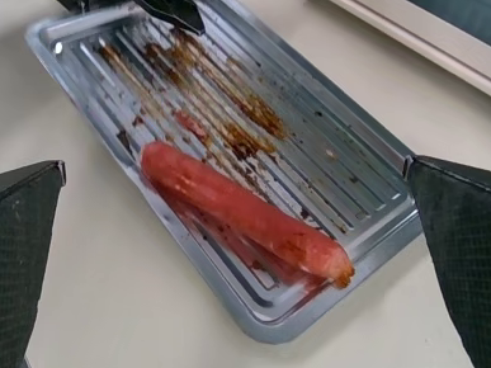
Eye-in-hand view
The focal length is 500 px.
Q1. Judging by the image, how wide do you think the sausage located at (180, 178) is?
A1. Roughly 19 mm

Q2. Please tell me the depth of the sausage located at (180, 178) as seen from the camera.
A2. Roughly 243 mm

Q3. How long is the sausage located at (180, 178), as best you can tell?
A3. Roughly 114 mm

